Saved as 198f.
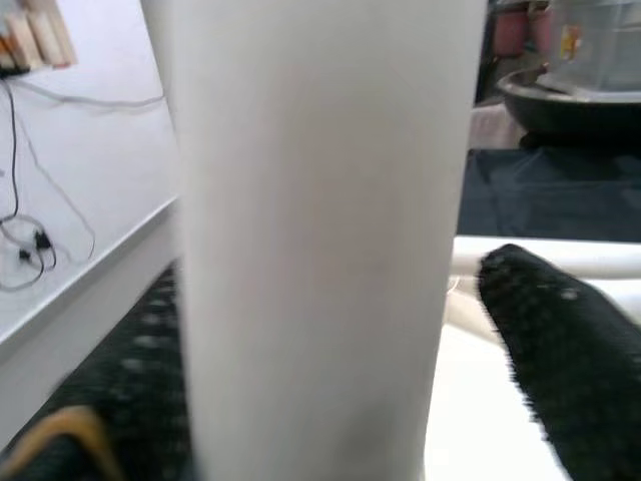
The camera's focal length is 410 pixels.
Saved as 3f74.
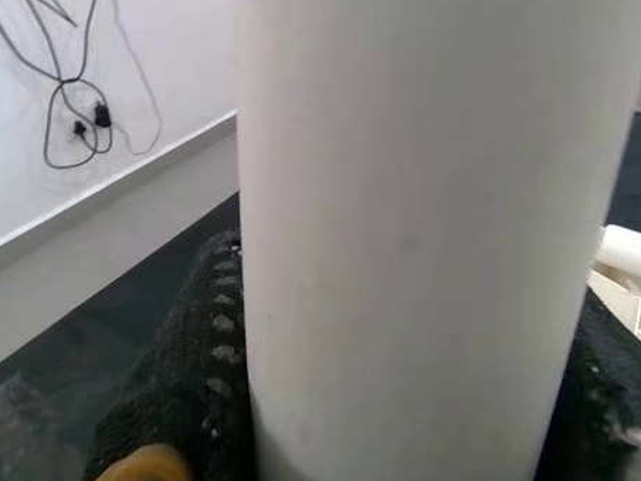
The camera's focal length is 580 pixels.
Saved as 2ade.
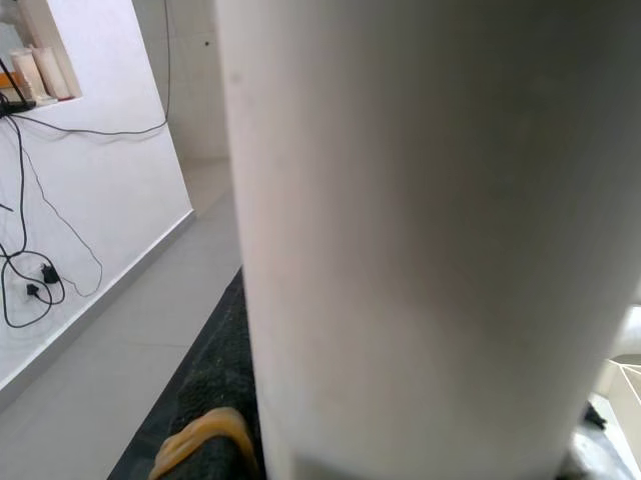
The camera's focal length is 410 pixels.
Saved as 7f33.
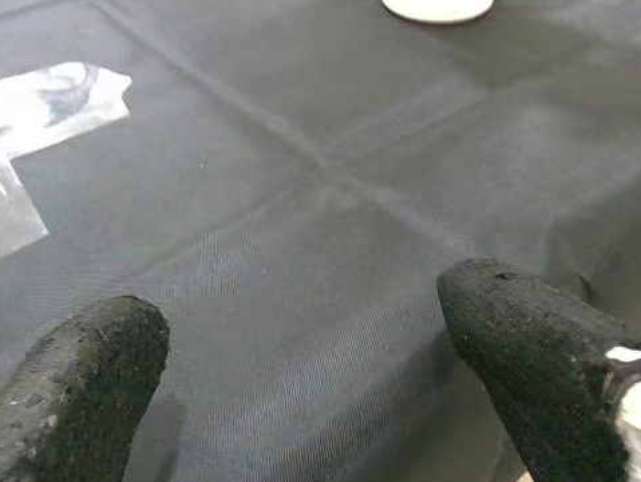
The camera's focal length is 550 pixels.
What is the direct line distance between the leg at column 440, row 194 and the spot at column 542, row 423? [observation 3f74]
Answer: about 28 millimeters
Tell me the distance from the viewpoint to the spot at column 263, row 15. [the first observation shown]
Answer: about 55 millimeters
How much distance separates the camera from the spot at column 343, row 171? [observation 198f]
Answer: about 60 millimeters
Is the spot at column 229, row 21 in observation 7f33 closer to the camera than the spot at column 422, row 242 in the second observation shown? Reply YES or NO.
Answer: NO
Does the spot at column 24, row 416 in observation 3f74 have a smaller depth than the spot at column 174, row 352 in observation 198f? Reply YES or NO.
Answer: NO
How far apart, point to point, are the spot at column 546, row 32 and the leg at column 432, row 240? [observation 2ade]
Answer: about 26 millimeters
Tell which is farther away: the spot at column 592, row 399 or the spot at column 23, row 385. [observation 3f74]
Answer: the spot at column 23, row 385
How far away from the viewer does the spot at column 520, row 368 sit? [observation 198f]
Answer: about 80 millimeters
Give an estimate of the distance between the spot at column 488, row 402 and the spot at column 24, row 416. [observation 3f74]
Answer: about 340 millimeters
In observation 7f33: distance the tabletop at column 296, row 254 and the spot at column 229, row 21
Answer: about 157 millimeters
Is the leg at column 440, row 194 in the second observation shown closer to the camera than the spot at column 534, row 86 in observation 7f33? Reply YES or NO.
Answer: YES
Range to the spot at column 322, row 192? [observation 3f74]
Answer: about 54 millimeters
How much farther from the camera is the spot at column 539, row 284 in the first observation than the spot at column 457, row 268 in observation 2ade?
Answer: 25 millimeters
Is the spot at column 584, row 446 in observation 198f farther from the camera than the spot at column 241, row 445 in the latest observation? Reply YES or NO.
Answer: NO
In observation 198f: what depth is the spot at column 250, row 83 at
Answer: about 57 millimeters
